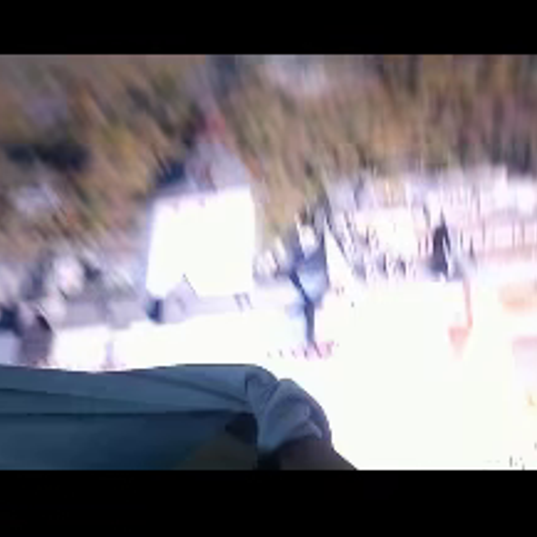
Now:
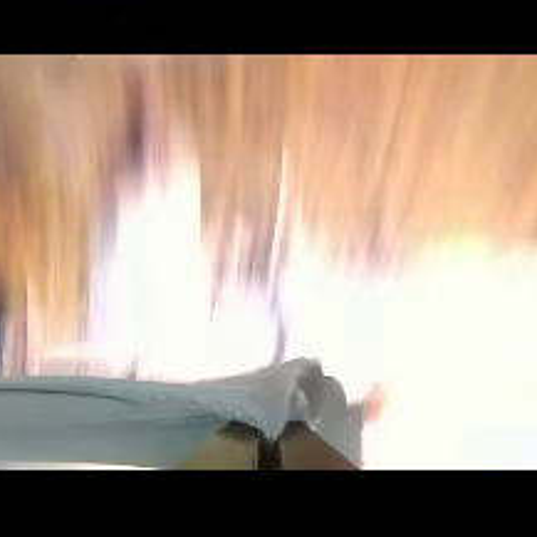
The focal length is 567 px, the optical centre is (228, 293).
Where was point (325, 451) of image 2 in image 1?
on the gripper
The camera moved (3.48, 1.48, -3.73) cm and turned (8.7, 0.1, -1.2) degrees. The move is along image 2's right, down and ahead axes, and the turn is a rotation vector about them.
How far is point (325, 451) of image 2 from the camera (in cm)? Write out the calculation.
Match in image 1: it moves with the camera, so can't triangulate
Depth by eye ≈ 14.7 cm
